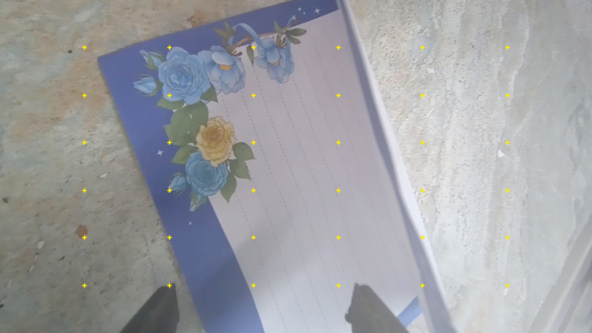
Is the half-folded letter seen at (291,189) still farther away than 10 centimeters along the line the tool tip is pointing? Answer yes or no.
no
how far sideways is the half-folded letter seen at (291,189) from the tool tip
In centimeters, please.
1.4 centimeters to the right
